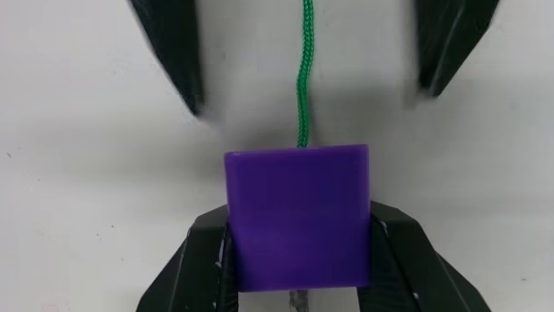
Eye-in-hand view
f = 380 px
### Please check if the small purple plastic block's width goes beyond 4cm. Format: JSON
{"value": false}

